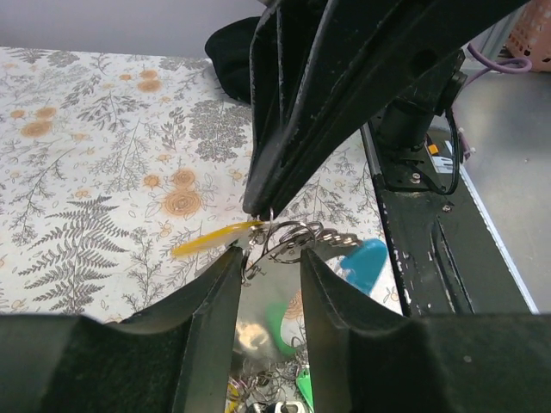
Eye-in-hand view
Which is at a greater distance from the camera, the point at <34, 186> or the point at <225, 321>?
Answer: the point at <34, 186>
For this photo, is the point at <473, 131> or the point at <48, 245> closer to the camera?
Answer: the point at <48, 245>
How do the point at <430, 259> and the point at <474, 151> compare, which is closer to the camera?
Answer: the point at <430, 259>
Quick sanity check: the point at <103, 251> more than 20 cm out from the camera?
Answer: yes
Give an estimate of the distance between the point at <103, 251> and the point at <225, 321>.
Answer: 29 cm
